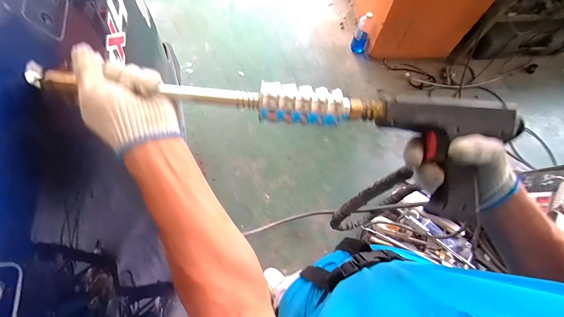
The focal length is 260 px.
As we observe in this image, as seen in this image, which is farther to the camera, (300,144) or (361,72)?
(361,72)

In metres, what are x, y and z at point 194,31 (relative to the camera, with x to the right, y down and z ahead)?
(-0.622, -0.902, 1.874)

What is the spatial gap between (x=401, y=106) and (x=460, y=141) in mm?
77

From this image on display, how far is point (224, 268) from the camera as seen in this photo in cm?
29.1

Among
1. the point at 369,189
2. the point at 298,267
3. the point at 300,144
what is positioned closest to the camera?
the point at 369,189

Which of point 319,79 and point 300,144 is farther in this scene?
point 319,79

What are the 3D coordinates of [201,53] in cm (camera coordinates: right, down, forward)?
(-57.6, -74.8, 187.9)

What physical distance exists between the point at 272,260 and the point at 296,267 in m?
0.155

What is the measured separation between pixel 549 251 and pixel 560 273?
0.031 meters

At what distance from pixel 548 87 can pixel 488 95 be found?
1.292 ft

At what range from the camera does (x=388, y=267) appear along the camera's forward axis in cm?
41.3

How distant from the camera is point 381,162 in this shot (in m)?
1.452

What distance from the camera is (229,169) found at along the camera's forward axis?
1568 millimetres

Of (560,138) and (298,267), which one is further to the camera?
(560,138)

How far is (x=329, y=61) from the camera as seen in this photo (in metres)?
1.985

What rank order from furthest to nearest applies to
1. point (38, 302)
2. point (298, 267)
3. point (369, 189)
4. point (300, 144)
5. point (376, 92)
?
point (376, 92), point (300, 144), point (298, 267), point (369, 189), point (38, 302)

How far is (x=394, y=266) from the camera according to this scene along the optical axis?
16.15 inches

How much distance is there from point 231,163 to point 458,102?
162.9cm

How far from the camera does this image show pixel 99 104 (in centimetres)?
26.0

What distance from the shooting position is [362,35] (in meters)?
1.797

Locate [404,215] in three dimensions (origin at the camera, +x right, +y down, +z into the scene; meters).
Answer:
(0.626, 0.293, 1.348)

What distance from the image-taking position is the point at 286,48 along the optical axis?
1947 millimetres

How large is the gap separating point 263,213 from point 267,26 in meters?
1.530
